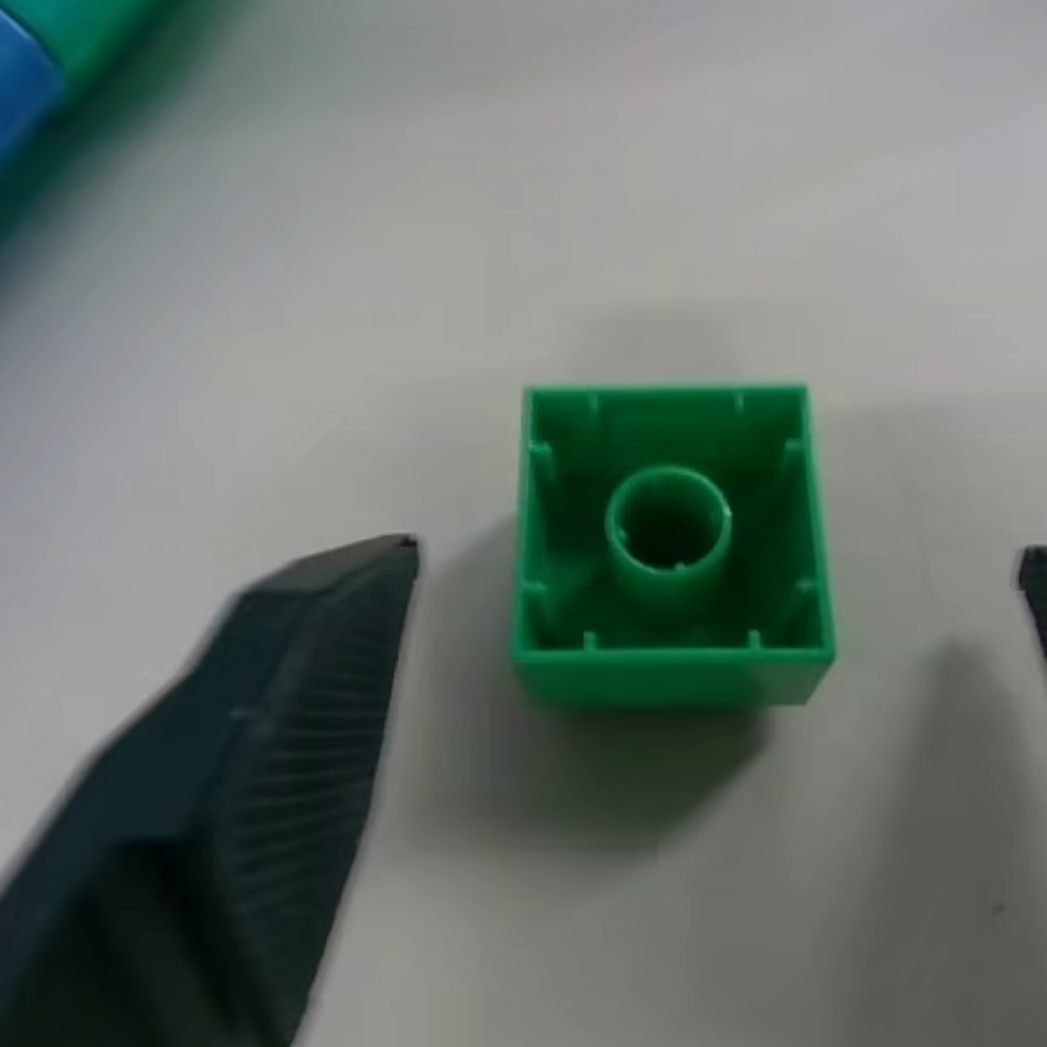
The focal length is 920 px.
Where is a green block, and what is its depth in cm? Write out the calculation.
Pixel: (670, 587)
Opposite edges: (672, 387), (672, 707)
Apparent size = 707 - 387 = 320 px
Actual size ≈ 3.6 cm
Distance = focal length × actual size / apparent size = 920 × 3.6 / 320 = 10.3 cm
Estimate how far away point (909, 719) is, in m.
0.109
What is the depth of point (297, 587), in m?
0.076
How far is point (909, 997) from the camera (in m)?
0.097
